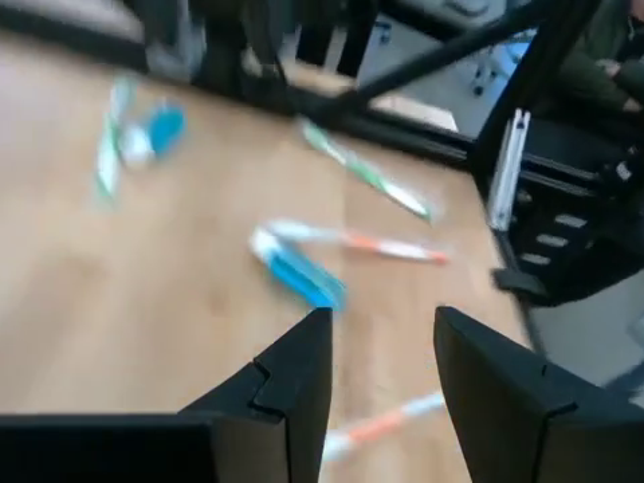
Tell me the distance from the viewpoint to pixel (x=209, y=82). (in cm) 54.1 cm.
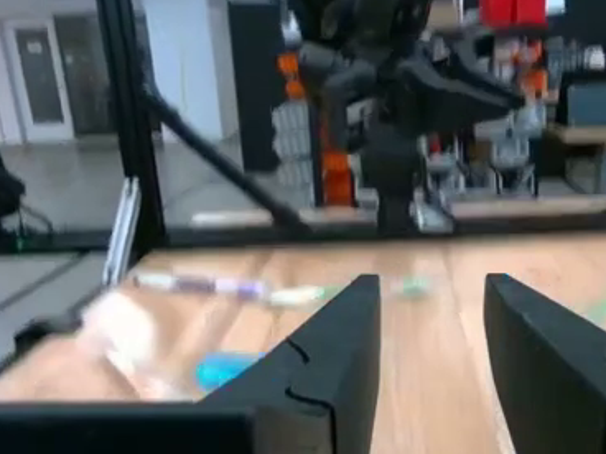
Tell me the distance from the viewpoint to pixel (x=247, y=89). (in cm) 379.8 cm.
